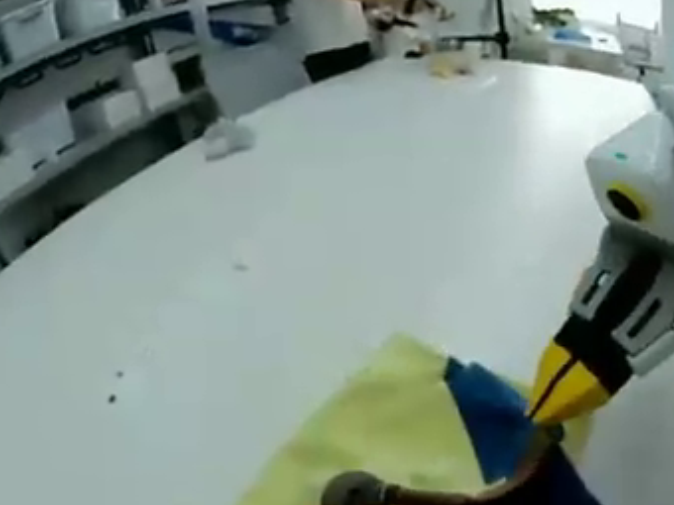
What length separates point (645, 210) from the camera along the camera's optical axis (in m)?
0.165

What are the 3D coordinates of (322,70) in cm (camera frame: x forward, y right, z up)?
(157.7, -5.9, 73.3)

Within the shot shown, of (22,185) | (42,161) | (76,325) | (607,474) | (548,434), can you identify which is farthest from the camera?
(42,161)

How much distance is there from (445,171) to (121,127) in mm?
1895

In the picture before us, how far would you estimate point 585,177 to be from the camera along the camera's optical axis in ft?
2.029

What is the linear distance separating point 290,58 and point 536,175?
1149 millimetres

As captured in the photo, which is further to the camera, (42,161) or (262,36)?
(262,36)

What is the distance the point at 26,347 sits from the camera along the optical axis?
1.518ft

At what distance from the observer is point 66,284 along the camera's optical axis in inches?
22.87

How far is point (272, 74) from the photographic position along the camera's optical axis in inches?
55.58

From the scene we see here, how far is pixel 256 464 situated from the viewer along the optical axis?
0.292 metres

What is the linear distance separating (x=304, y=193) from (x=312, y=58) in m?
1.112

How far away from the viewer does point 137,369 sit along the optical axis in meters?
0.400

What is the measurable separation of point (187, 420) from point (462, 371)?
9.52 inches

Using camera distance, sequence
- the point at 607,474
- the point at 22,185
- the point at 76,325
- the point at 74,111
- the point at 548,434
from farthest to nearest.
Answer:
1. the point at 74,111
2. the point at 22,185
3. the point at 76,325
4. the point at 607,474
5. the point at 548,434

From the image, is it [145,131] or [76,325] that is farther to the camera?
[145,131]

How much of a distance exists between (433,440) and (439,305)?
0.164 m

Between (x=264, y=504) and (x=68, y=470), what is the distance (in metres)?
0.208

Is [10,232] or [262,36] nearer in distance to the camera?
[10,232]

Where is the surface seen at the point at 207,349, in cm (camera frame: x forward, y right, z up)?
(41.0, -13.4, -9.7)

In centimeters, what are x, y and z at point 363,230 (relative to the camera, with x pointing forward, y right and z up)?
(55.3, 3.5, 2.9)

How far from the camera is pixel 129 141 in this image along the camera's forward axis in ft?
8.127

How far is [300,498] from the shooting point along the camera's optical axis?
0.845 ft
